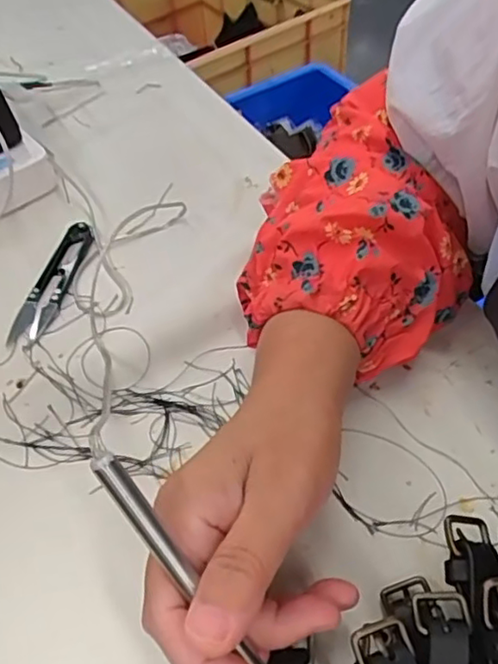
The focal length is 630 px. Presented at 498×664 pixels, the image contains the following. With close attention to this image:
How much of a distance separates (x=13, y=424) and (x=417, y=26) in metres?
0.299

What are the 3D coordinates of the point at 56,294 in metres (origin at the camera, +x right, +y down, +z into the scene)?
(-0.120, -0.023, 0.394)

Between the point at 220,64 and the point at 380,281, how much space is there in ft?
3.248

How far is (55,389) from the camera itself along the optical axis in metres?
0.342

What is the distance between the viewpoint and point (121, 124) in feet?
1.694

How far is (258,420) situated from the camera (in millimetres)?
251

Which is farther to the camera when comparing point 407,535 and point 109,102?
point 109,102

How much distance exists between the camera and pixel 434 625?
239 millimetres

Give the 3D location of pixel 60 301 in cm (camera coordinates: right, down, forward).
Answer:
(-11.6, -1.8, 39.1)

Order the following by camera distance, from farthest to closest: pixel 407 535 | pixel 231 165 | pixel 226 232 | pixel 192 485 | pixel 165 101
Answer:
pixel 165 101 → pixel 231 165 → pixel 226 232 → pixel 407 535 → pixel 192 485

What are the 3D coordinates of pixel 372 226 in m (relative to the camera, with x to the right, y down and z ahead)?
(0.062, -0.052, 0.315)

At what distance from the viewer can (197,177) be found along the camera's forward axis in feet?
1.546

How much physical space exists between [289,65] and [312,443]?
126.6 cm

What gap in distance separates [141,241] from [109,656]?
10.07 inches

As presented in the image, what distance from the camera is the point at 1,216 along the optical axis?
45.0 cm

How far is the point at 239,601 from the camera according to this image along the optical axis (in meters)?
0.206

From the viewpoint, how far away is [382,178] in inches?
12.98

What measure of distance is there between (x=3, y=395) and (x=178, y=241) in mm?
152

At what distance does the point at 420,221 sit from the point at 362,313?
0.183ft

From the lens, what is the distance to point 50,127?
50.8 cm

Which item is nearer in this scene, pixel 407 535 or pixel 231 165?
pixel 407 535

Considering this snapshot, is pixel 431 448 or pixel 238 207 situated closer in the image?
pixel 431 448

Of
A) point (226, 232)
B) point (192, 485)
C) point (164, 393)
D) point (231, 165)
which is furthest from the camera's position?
point (231, 165)
